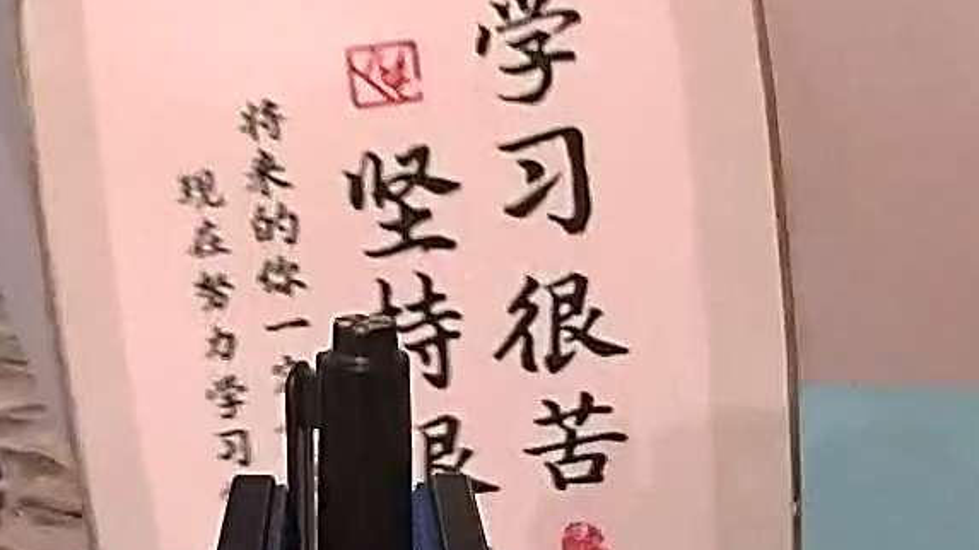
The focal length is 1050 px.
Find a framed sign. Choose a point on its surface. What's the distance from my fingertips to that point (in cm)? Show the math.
Where the fingertips would meet: pixel (356, 524), depth ~ 12.9 cm
Framed sign: pixel (463, 89), depth ~ 25.4 cm
Forward = object depth - fingertip depth = 25.4 - 12.9 = 12.5 cm
Right of the fingertips ~ 2.7 cm
Down from the fingertips ~ -7.2 cm
Total distance = sqrt(forward**2 + right**2 + down**2) = sqrt(12.5**2 + 2.7**2 + (-7.2)**2) = 14.7 cm
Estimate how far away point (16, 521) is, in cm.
113.9
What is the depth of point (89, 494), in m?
0.284
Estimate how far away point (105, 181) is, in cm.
27.4
